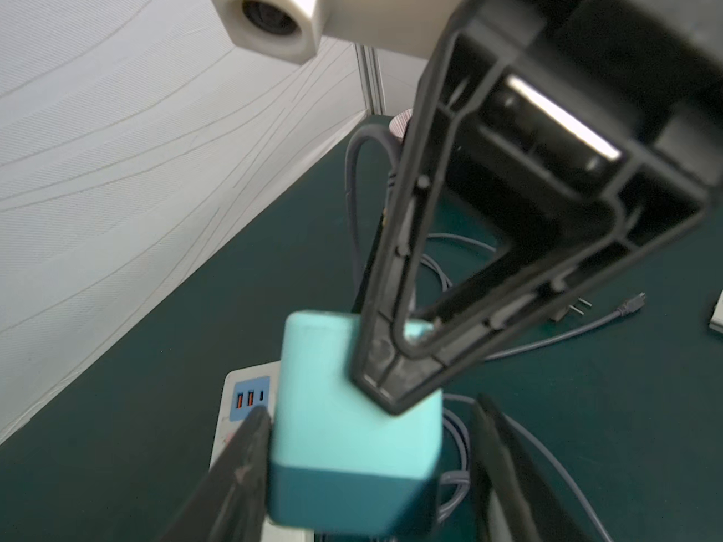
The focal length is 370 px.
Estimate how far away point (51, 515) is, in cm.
31.8
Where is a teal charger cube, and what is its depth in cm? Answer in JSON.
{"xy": [351, 459], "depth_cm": 8.3}
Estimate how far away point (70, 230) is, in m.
0.409
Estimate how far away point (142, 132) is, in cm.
45.0
